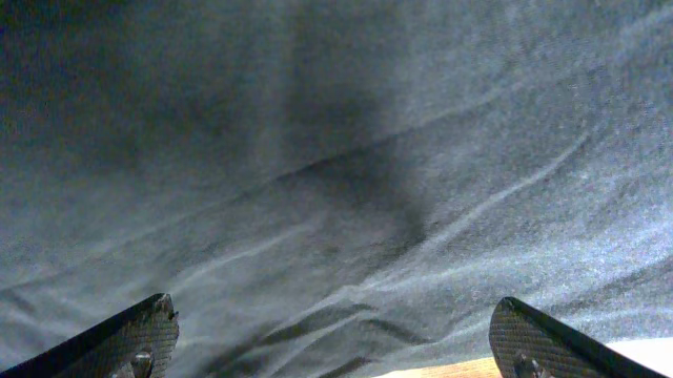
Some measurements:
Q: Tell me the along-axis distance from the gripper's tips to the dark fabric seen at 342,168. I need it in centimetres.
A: I'd say 4.3 centimetres.
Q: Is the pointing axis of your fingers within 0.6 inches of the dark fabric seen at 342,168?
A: No.
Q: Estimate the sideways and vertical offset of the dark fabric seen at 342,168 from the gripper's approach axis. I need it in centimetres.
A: Move the gripper 0.3 centimetres right and 2.6 centimetres up.
